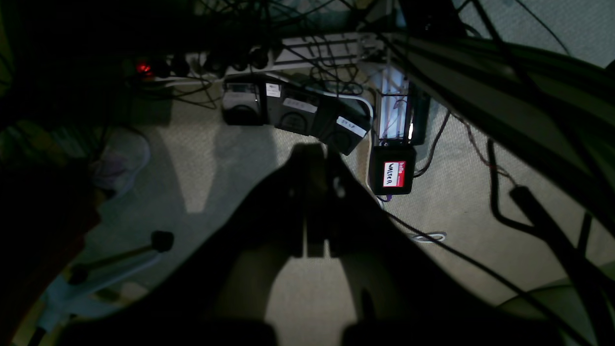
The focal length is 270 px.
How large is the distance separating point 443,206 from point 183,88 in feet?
2.79

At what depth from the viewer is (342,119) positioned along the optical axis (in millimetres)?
672

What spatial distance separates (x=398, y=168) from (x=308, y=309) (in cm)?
70.4

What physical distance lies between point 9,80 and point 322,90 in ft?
2.27

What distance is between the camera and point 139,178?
809 mm

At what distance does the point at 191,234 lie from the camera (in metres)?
0.91

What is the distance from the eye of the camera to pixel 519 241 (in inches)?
36.49

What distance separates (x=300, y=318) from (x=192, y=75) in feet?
3.20

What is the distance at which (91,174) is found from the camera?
725 millimetres

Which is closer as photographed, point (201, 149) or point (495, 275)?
point (201, 149)

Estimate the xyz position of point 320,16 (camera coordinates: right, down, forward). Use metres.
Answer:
(0.029, -0.332, 0.566)

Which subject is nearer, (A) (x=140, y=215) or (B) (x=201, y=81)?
(B) (x=201, y=81)

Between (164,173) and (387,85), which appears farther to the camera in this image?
(164,173)

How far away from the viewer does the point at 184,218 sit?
34.66 inches

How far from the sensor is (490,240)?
3.045 ft

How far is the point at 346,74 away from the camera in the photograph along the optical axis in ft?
2.06

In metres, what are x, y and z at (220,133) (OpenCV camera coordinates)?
(-0.238, -0.109, 0.738)

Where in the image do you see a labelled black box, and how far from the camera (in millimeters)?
(391, 171), 682 millimeters
